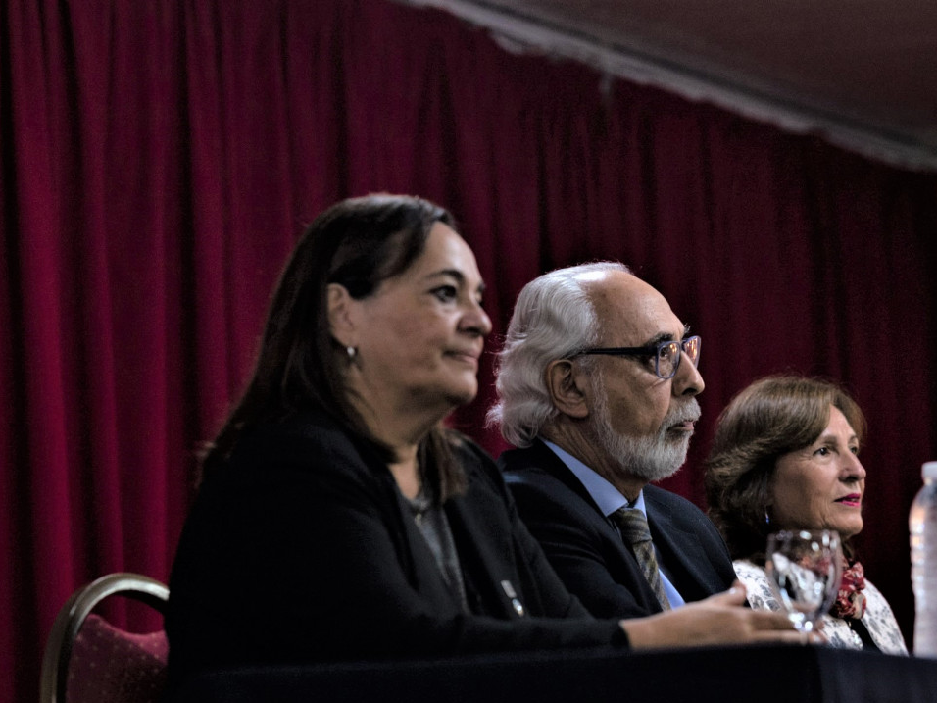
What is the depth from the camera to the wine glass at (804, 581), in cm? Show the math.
Edges: (804, 529), (804, 632)
Actual size across the line of sight ≈ 10.2 cm
Size in the image = 632 - 529 = 103 px
Focal length ≈ 5340 px
Depth = focal length * actual size / size in the image = 5340 * 10.2 / 103 = 528.8 cm
